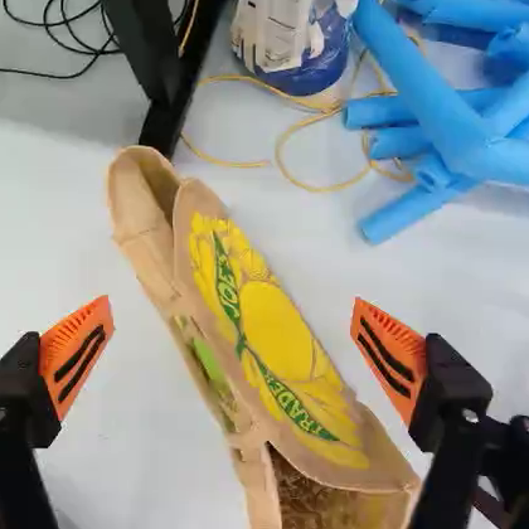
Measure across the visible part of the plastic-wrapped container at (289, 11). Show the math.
Physical size ≈ 21.5 cm
Edge pixels: (234, 11), (353, 11)
Apparent size = 353 - 234 = 119 px
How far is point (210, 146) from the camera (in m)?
0.644
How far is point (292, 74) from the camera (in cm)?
58.7
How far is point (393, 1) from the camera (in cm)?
65.4
